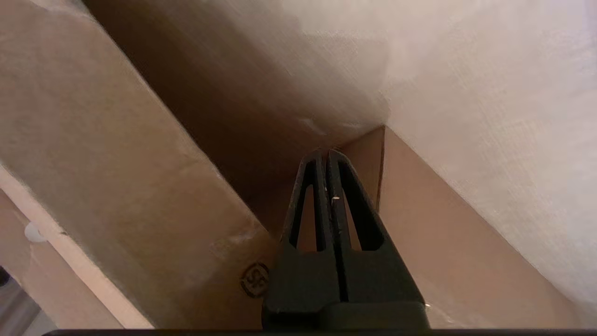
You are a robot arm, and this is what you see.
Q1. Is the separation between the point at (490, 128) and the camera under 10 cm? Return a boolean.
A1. False

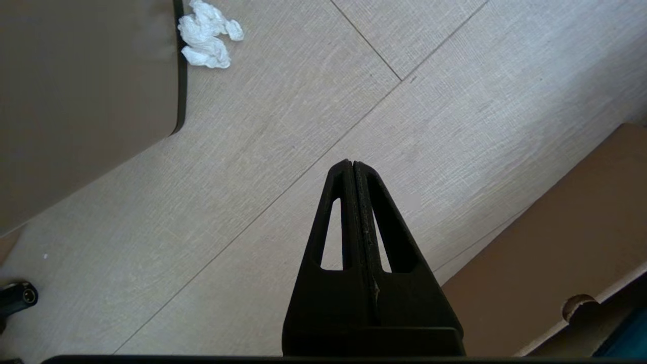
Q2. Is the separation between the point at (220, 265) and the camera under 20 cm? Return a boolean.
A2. False

